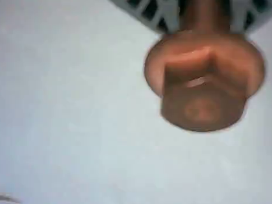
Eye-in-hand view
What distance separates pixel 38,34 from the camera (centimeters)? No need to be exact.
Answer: Roughly 16 cm.
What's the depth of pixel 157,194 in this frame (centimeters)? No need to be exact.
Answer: Roughly 23 cm.
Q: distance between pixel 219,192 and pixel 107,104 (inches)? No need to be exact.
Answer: Roughly 5 in.
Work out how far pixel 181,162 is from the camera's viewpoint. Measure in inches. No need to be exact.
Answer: Roughly 9 in.
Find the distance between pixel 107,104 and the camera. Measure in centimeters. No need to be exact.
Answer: Roughly 19 cm.
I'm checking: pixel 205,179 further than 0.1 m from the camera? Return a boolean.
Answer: True
